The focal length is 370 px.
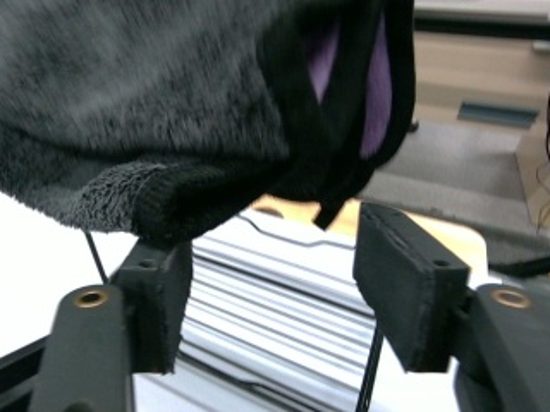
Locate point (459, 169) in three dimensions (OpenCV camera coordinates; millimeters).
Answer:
(811, -163, 1722)

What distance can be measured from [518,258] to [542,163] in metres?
0.335

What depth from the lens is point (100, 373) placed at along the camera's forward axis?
1.96 inches

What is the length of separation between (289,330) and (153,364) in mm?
263

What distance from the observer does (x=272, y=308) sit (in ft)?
1.117

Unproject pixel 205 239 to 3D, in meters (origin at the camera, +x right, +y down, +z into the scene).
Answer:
(-0.078, 0.037, 0.410)

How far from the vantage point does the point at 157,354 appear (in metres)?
0.073

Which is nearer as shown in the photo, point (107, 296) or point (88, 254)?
point (107, 296)

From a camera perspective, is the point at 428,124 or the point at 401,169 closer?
the point at 401,169

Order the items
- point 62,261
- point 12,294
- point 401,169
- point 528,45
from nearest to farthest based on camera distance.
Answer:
point 12,294, point 62,261, point 528,45, point 401,169

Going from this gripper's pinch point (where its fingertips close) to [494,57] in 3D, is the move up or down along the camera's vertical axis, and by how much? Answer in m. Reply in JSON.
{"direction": "up", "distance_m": 0.452}

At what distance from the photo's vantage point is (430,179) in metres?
1.649

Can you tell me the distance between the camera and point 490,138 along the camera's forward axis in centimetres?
195.6

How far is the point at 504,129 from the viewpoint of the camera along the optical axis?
1.288m

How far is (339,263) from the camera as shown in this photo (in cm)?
38.8

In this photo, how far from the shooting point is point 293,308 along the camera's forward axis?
34.2 cm

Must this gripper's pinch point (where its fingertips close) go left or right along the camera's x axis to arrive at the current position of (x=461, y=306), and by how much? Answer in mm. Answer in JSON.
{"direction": "right", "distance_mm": 36}

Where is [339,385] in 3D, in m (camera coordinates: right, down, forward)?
(0.048, 0.136, 0.286)

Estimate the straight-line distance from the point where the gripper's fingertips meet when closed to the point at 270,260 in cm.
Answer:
28.0

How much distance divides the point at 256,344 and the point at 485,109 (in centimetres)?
126.2

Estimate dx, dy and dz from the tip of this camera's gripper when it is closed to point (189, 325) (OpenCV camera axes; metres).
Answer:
(-0.073, 0.098, 0.209)

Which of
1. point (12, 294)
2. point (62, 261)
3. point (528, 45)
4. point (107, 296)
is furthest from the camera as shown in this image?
point (528, 45)

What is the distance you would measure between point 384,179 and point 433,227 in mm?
1207

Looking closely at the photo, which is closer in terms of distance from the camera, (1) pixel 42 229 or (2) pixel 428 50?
(1) pixel 42 229

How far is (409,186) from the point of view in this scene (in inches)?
62.84

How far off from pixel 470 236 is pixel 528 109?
999 millimetres

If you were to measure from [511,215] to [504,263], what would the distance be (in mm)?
288
